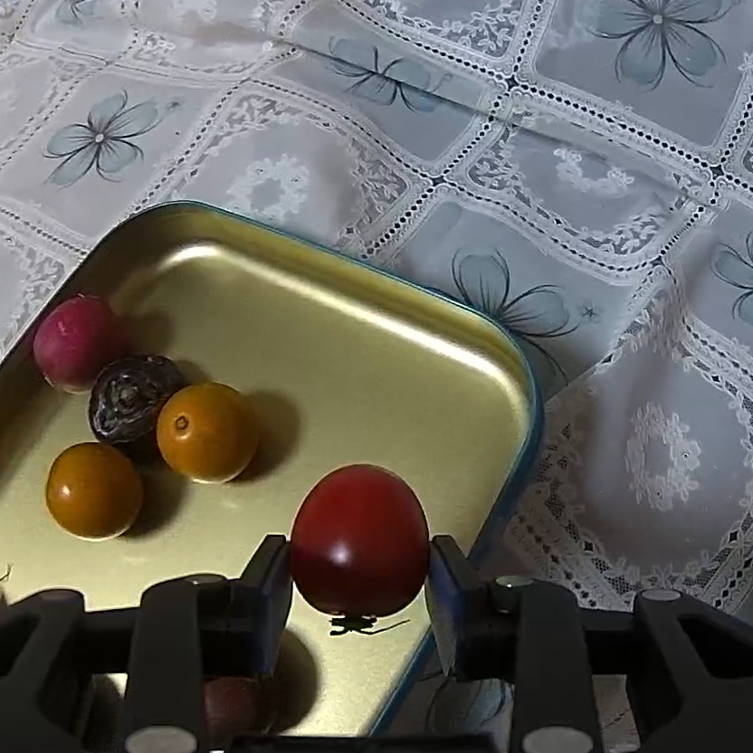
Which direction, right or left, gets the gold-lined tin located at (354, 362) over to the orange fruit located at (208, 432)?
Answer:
left
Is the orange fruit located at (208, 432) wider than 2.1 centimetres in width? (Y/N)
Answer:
Y
